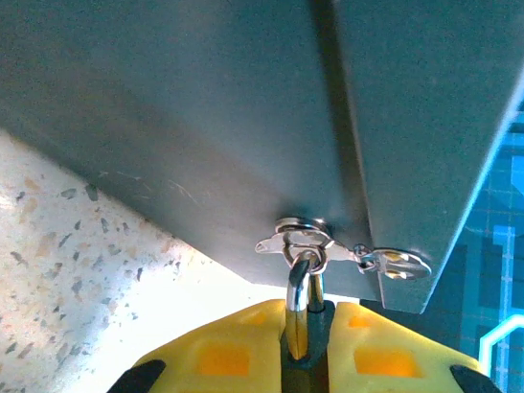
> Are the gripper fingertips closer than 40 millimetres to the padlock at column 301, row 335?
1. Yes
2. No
1
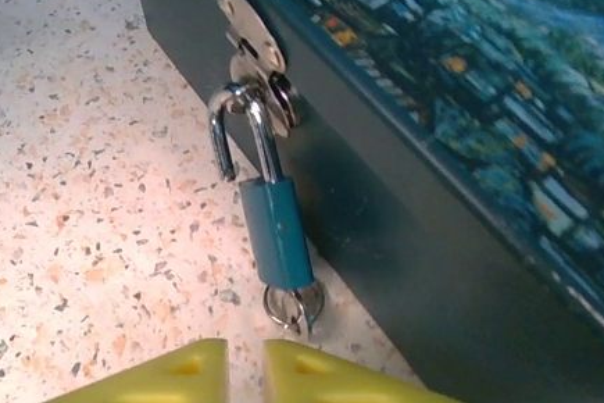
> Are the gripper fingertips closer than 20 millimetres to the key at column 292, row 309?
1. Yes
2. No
2
